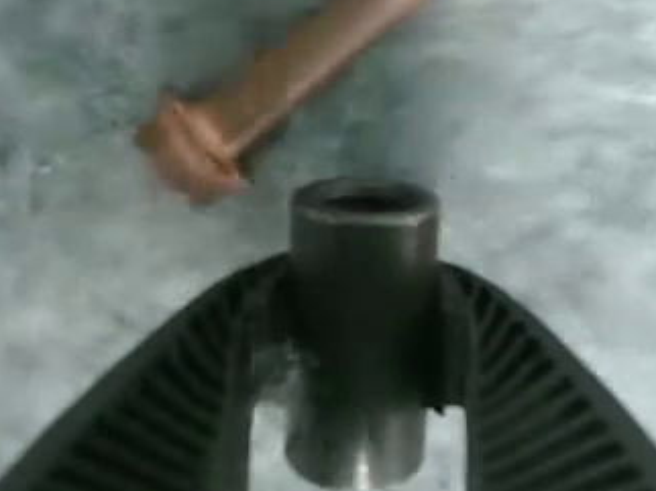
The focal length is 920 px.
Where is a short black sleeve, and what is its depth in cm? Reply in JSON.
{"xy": [361, 329], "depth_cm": 11.3}
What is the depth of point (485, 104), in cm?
14.2
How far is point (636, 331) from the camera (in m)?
0.143
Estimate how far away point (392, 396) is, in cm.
11.5
